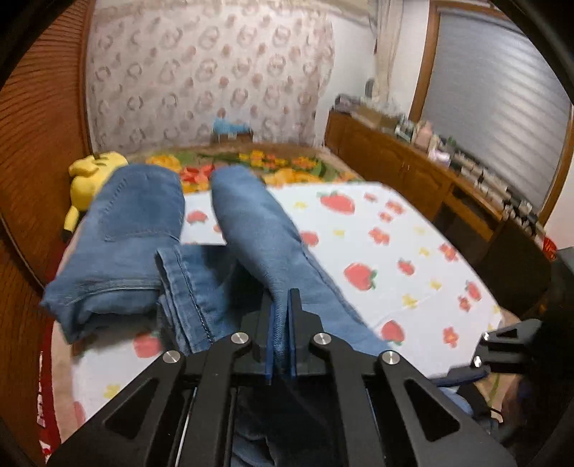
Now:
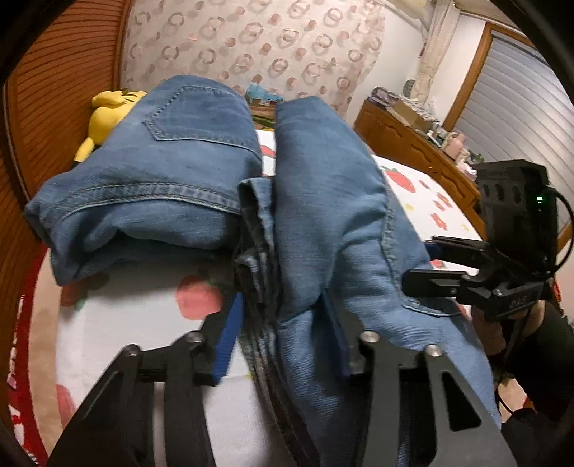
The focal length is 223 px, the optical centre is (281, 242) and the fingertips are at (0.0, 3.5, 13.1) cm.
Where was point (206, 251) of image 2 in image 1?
[142, 314]
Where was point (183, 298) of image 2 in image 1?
[138, 346]
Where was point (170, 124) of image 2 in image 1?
[114, 222]
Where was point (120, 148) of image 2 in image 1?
[85, 251]
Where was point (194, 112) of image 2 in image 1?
[131, 204]
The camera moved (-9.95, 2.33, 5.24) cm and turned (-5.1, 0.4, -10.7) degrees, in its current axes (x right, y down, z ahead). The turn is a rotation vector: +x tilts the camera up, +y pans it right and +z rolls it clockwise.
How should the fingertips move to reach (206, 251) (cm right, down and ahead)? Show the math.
In image 1: (142, 314)
Lens distortion: too large to triangulate
Depth ~ 13.0 cm
Right of the camera ~ -4.6 cm
Down from the camera ~ 0.6 cm
Offset = (right, down, depth) - fingertips = (-4.6, 0.6, 13.0) - (0.0, 3.5, 13.1) = (-4.6, -2.9, -0.1) cm
Between the fingers? no
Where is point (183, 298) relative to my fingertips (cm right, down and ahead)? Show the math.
In image 1: (138, 346)
Lens distortion: too large to triangulate
Depth ~ 12.2 cm
Right of the camera ~ -5.9 cm
Down from the camera ~ 3.4 cm
Offset = (right, down, depth) - fingertips = (-5.9, 3.4, 12.2) - (0.0, 3.5, 13.1) = (-5.9, -0.1, -0.9) cm
Between the fingers? no
